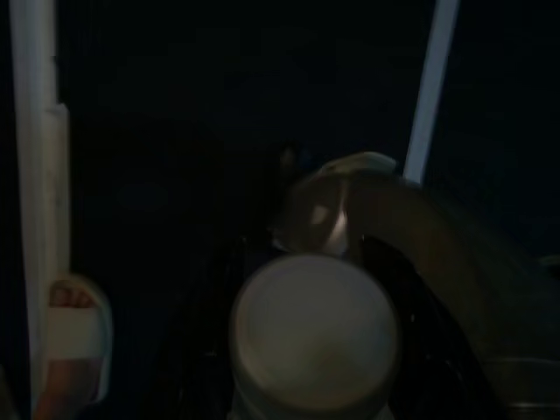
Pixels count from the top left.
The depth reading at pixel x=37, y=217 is 57 cm.
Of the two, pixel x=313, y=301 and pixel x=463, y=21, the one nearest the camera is pixel x=313, y=301.
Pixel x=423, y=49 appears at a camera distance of 59 cm.
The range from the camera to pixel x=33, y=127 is 55 cm.
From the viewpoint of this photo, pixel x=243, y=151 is 59 cm away.
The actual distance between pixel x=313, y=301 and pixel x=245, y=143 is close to 53 cm.
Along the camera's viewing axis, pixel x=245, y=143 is 59 cm out.
